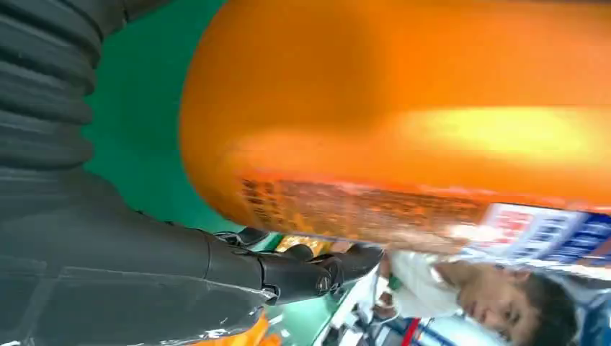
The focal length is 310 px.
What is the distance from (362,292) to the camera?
0.799 metres

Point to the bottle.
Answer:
(432,108)
